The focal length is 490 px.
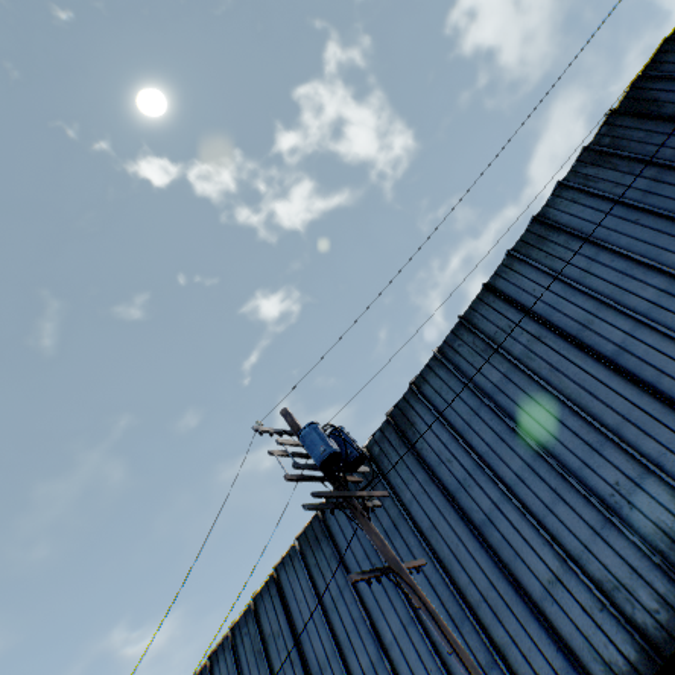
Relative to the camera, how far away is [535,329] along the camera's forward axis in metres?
14.5

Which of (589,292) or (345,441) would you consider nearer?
(345,441)

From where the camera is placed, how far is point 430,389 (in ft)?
54.7

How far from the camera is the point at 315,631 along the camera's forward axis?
1681cm

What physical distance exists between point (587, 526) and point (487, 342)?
19.3ft

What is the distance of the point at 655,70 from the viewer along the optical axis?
46.8 feet

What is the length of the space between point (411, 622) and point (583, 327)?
31.2 feet

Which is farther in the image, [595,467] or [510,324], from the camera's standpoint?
[510,324]

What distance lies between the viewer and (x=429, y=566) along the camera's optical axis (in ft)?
47.6

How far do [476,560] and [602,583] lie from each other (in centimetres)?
326

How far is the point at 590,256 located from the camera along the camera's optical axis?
13877mm

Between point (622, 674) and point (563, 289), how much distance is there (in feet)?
30.1

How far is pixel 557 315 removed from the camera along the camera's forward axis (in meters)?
14.1

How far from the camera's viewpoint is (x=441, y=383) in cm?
1642

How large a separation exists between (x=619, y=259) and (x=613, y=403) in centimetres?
416

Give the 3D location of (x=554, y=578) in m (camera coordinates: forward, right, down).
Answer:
(11.93, 5.19, 5.65)

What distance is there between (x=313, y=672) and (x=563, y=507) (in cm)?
958

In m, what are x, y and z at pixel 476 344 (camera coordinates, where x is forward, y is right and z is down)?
(15.91, 4.64, 0.19)

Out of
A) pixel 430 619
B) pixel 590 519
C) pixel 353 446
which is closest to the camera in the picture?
pixel 430 619

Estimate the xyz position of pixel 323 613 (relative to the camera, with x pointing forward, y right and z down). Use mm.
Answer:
(16681, -367, 8683)

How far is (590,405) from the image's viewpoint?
12536mm

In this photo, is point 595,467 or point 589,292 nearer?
point 595,467

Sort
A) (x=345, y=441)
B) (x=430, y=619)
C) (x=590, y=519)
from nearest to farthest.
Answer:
1. (x=430, y=619)
2. (x=345, y=441)
3. (x=590, y=519)
